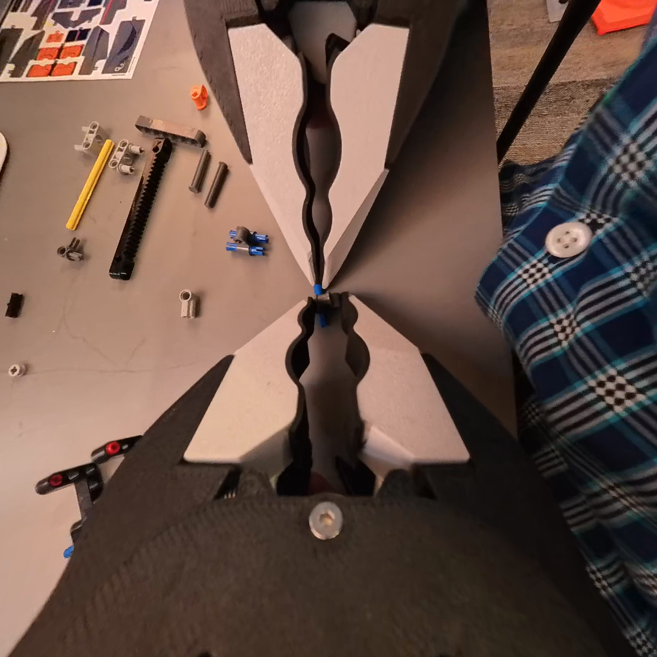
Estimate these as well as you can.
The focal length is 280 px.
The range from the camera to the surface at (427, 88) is ninety-nine millimetres.
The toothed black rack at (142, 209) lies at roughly one hundred seventy-nine millimetres from the camera.
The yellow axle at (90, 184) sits one hundred ninety-one millimetres from the camera.
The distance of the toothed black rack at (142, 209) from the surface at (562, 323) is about two hundred twenty-six millimetres.
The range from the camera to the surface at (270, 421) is seventy-one millimetres.
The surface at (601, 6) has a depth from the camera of nine hundred fifty-one millimetres.
